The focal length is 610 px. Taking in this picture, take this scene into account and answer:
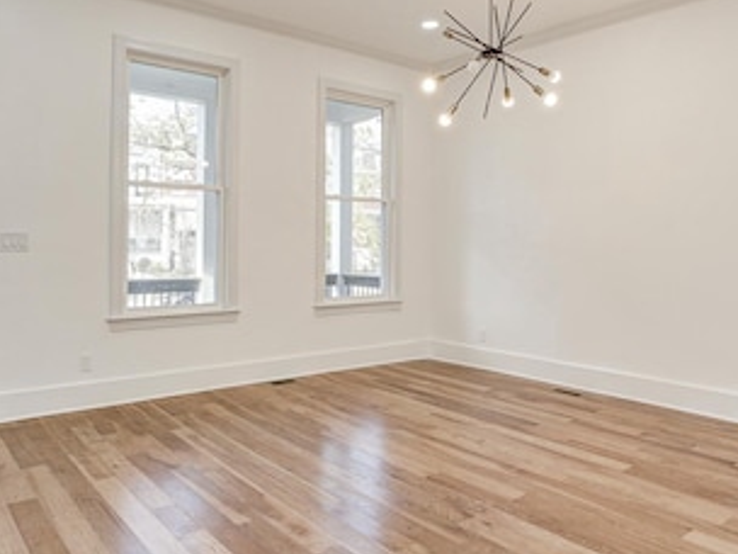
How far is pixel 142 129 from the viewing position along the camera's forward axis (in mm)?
4710

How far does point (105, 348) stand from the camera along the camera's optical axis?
4.44 m

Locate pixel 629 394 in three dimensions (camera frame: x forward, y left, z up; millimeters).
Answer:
(5082, -2049, -915)

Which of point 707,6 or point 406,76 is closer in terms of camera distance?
point 707,6

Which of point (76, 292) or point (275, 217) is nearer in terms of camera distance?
point (76, 292)

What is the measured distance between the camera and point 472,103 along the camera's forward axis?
6.19 metres

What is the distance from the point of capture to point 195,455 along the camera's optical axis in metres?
3.50

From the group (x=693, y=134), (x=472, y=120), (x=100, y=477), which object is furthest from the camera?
(x=472, y=120)

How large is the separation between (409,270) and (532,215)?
4.84 ft

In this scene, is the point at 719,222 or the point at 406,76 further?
the point at 406,76

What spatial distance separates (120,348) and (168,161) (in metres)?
1.55

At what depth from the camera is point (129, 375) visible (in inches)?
180

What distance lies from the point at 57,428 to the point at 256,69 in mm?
3250

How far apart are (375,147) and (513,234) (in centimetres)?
173

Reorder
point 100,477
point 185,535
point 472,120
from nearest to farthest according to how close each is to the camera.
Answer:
1. point 185,535
2. point 100,477
3. point 472,120

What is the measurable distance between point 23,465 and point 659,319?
451 cm

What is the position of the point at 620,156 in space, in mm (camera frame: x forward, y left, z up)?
(5072, -2028, 1005)

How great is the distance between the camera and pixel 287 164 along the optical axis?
5.43 meters

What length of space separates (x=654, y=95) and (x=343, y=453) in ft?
11.9

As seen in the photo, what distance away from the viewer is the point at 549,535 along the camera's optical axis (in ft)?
8.95

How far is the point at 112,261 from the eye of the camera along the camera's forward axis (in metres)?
4.42

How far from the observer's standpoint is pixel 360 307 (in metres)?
6.12

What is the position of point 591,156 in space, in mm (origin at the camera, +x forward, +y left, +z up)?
(5250, -1858, 1043)
